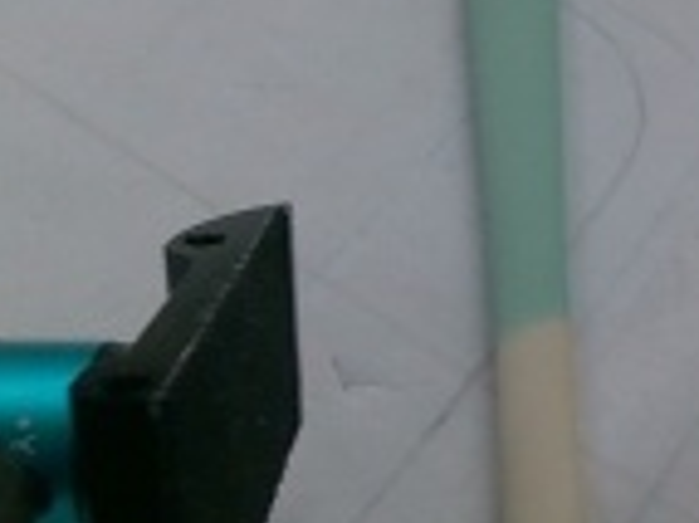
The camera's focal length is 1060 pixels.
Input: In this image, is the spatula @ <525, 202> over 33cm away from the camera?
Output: No
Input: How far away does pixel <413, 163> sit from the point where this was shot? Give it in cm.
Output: 15.3cm
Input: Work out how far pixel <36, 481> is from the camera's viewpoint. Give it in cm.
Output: 7.4cm
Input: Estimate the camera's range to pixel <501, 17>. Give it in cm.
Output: 16.2cm
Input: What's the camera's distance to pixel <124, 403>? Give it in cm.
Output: 7.0cm
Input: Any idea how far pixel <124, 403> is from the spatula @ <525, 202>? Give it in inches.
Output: 3.3in
